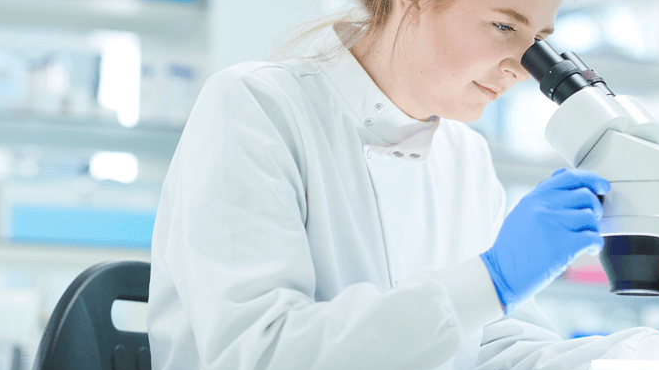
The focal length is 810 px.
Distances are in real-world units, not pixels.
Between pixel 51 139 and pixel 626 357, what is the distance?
2.18 metres

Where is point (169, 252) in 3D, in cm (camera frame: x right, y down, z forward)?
(-23, 10, 116)

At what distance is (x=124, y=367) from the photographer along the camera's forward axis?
1281 millimetres

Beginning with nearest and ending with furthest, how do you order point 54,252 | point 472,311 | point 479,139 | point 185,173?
1. point 472,311
2. point 185,173
3. point 479,139
4. point 54,252

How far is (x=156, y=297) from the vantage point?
125cm

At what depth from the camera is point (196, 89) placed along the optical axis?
9.46ft

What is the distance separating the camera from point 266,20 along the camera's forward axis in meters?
2.78

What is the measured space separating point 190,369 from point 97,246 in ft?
5.42

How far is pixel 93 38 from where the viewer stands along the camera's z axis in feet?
9.63

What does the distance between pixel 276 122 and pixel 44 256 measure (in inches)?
69.7

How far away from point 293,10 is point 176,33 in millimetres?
480

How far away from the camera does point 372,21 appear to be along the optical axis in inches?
57.5

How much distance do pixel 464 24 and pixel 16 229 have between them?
1.97 meters

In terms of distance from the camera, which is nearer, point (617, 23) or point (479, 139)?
point (479, 139)

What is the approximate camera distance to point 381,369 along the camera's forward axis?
93 centimetres

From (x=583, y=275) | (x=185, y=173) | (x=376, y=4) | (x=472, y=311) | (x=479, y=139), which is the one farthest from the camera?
(x=583, y=275)

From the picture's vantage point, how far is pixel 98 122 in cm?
277

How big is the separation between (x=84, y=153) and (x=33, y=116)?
25 cm

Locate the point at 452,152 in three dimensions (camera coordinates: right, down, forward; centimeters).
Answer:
(25, -7, 164)

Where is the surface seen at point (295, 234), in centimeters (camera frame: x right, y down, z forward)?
(-4, 7, 106)

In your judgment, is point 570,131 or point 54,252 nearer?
point 570,131

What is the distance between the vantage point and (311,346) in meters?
0.93

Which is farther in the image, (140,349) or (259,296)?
(140,349)
